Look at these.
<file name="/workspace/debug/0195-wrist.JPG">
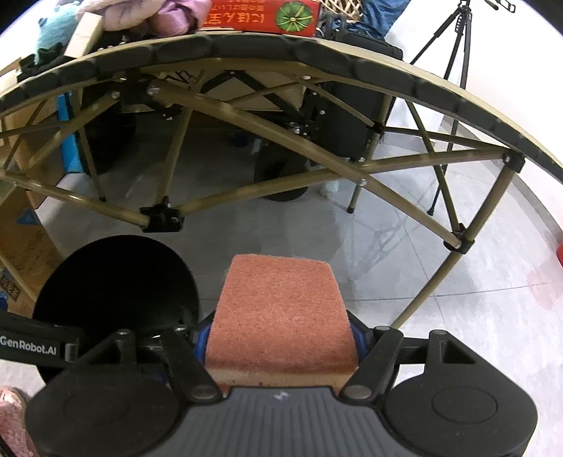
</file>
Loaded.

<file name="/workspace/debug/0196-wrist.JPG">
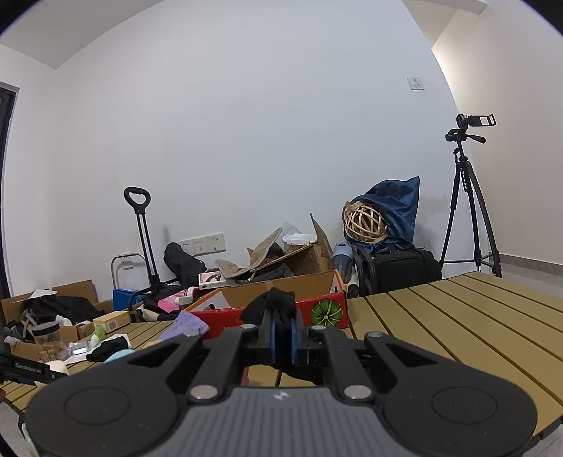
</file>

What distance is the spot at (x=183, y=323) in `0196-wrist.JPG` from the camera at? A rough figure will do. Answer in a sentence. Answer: The range from the camera to the spot at (x=183, y=323) in `0196-wrist.JPG` is 464 millimeters.
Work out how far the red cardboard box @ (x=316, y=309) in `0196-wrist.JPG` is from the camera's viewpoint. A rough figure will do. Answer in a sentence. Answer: The red cardboard box @ (x=316, y=309) in `0196-wrist.JPG` appears at a camera distance of 462 millimeters.
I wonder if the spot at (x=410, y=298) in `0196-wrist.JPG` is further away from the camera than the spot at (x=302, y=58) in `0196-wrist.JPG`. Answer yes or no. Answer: No.
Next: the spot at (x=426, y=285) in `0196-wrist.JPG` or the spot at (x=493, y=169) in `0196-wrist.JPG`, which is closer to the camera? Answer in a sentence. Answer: From the camera's viewpoint, the closer of the spot at (x=426, y=285) in `0196-wrist.JPG` and the spot at (x=493, y=169) in `0196-wrist.JPG` is the spot at (x=426, y=285) in `0196-wrist.JPG`.
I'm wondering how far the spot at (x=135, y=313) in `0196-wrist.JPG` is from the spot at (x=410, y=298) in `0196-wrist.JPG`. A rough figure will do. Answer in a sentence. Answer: The segment joining the spot at (x=410, y=298) in `0196-wrist.JPG` and the spot at (x=135, y=313) in `0196-wrist.JPG` has a length of 861 millimeters.
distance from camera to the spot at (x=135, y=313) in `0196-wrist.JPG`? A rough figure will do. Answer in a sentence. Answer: The depth of the spot at (x=135, y=313) in `0196-wrist.JPG` is 806 millimeters.
